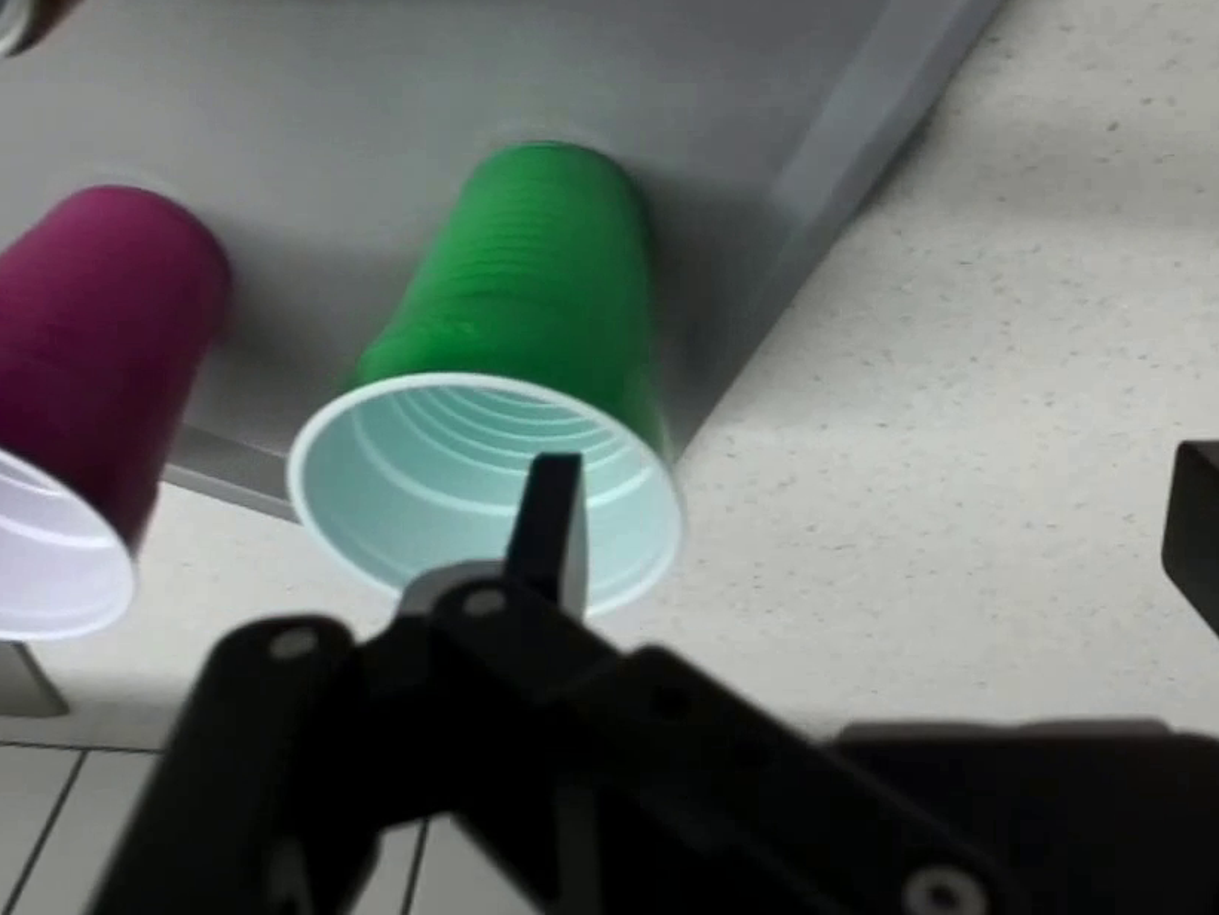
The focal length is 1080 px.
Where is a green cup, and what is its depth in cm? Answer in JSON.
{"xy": [502, 375], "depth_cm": 22.5}
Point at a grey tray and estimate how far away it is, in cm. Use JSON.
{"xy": [694, 6], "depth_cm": 29.1}
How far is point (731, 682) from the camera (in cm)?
52.6
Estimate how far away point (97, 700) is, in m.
0.582
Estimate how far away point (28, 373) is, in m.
0.273
